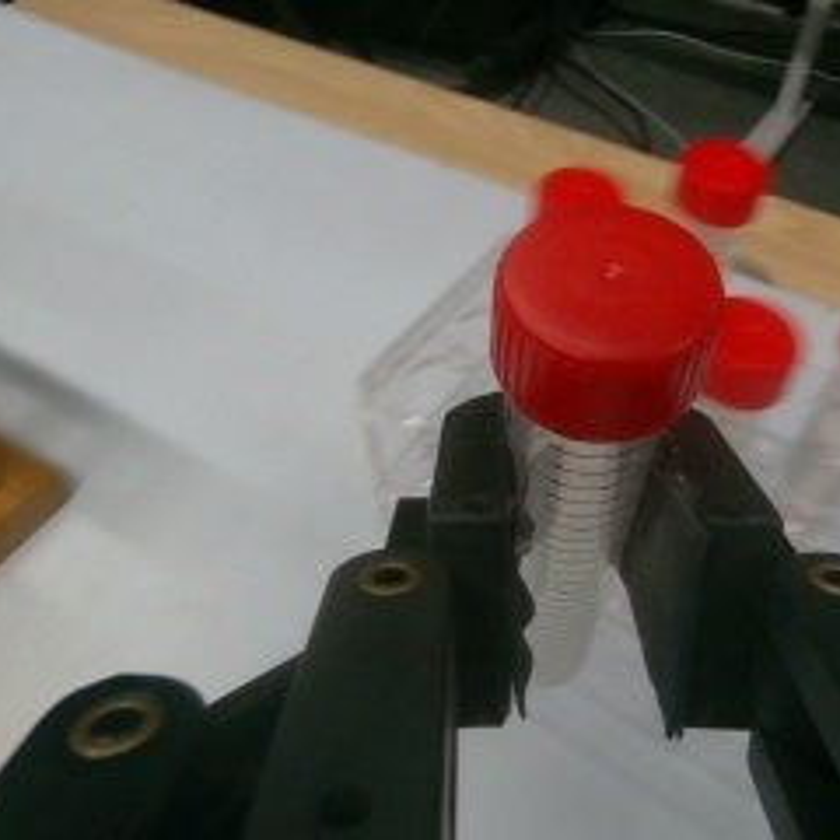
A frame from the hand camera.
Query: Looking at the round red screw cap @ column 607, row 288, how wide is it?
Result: Roughly 0.7 inches
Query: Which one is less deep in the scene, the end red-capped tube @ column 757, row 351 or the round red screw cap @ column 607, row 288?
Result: The round red screw cap
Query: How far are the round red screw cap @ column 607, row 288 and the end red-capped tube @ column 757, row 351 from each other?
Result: Roughly 3.1 inches
